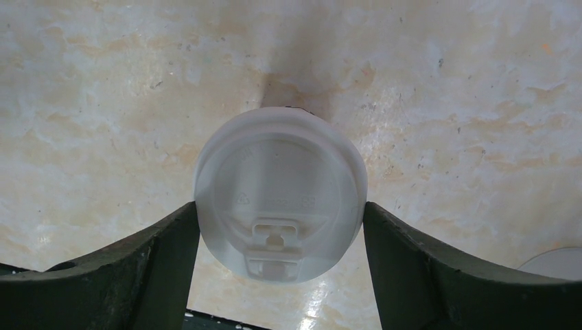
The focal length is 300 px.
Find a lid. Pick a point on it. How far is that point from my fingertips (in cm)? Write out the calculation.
Where the fingertips would meet: pixel (283, 208), depth ~ 14.9 cm
Lid: pixel (281, 178), depth ~ 13.4 cm
Forward = object depth - fingertip depth = 13.4 - 14.9 = -1.5 cm
Right of the fingertips ~ 0.0 cm
Down from the fingertips ~ -1.5 cm
Straight-line distance = sqrt(forward**2 + right**2 + down**2) = sqrt((-1.5)**2 + 0.0**2 + (-1.5)**2) = 2.1 cm
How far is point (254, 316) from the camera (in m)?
0.320
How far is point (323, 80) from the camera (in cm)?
23.2
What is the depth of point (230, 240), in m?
0.141
